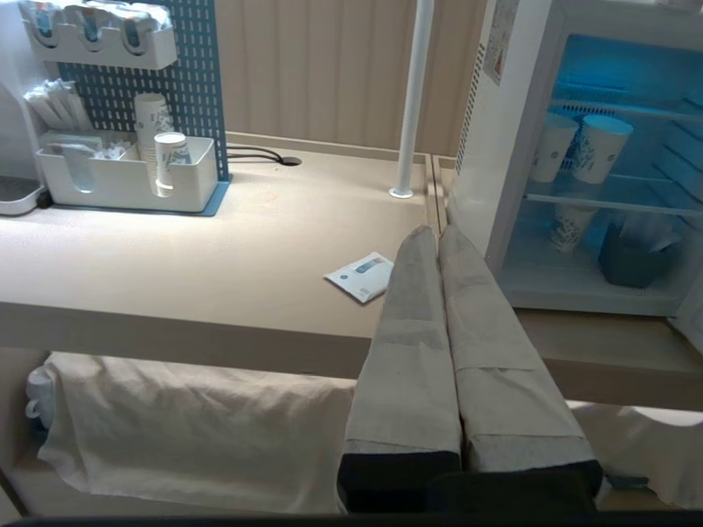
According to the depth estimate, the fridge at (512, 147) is 0.615m from the camera.
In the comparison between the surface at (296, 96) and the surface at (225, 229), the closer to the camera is the surface at (225, 229).
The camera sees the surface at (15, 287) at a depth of 0.762m.
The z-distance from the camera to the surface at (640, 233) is 0.731m.
